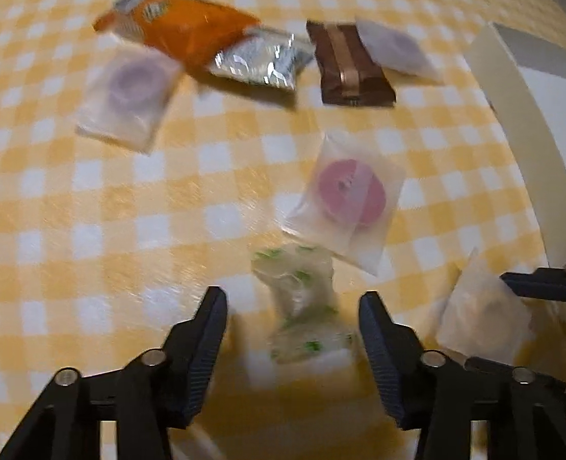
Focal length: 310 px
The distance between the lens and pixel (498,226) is 197 mm.
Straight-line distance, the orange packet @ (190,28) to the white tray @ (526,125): 268 mm.
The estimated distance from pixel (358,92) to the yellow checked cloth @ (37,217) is 231 mm.
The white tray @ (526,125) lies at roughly 198 mm from the camera.
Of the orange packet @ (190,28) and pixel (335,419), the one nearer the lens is pixel (335,419).
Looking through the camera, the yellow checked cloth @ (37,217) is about 164 mm away.
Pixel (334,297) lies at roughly 173 mm from the camera.
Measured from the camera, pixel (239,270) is 173 mm away.
